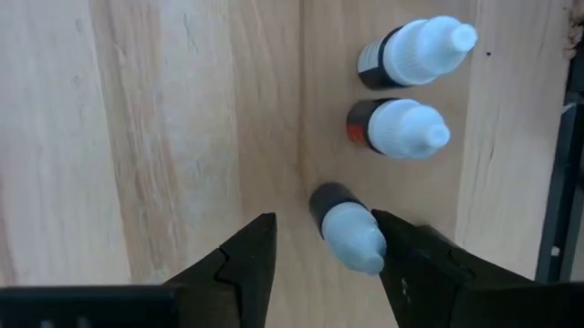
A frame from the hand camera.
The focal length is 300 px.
Q: is the white cap at pixel (408, 132) over 3.1 centimetres wide
Yes or no?
A: no
Q: How far back from the lens is the white cap at pixel (408, 132) in centimeters?
A: 7.7 centimetres.
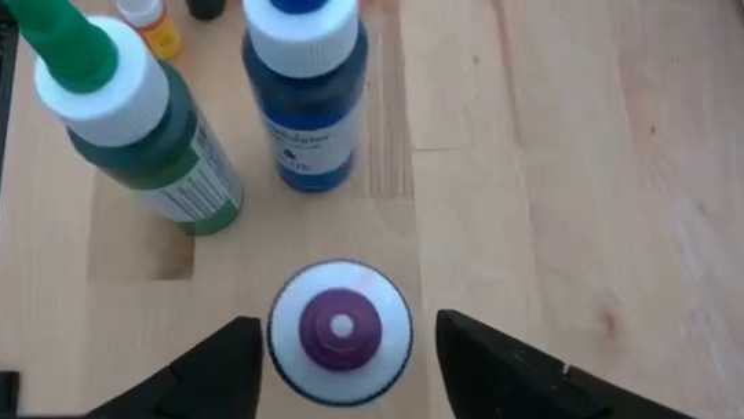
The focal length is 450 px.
Q: is the purple nozzle cap at pixel (341, 325) over 3 centimetres wide
Yes or no?
A: no
Q: How far back from the lens is the blue-capped bottle at pixel (303, 46) in centimeters?
A: 10.3 centimetres.
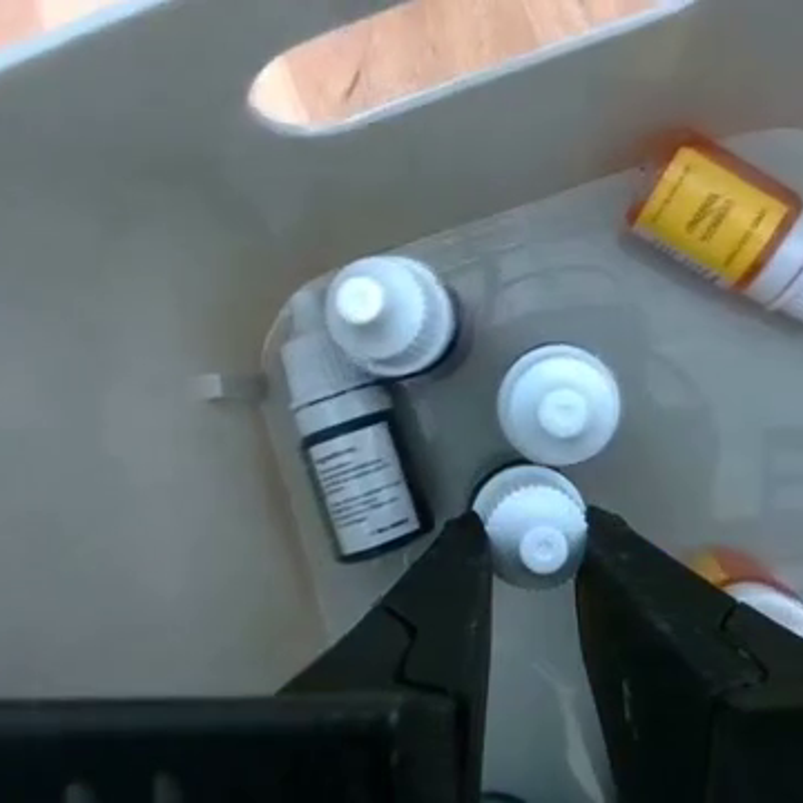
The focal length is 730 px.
Q: How far back from the lens is the white cap at pixel (558, 398) in centimeters?
A: 9.7 centimetres.
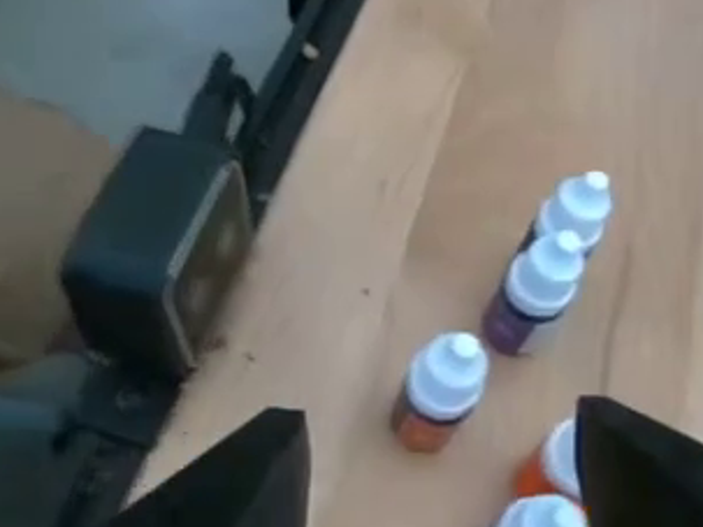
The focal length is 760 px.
Q: How far back from the lens is the bottle at pixel (439, 395) in centimeters?
A: 17.4 centimetres.
